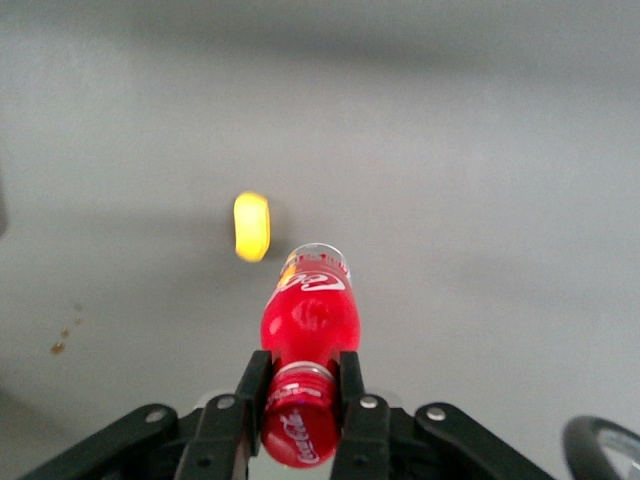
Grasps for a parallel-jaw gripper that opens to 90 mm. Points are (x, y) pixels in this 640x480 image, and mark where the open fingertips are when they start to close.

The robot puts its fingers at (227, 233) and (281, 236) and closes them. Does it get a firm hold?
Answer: Yes

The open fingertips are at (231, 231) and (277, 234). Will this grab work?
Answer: Yes

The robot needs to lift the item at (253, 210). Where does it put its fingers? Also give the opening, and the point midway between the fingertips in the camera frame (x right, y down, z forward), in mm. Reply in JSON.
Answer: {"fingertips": [[231, 224], [277, 226]], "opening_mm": 58, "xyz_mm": [-87, -19, 481]}

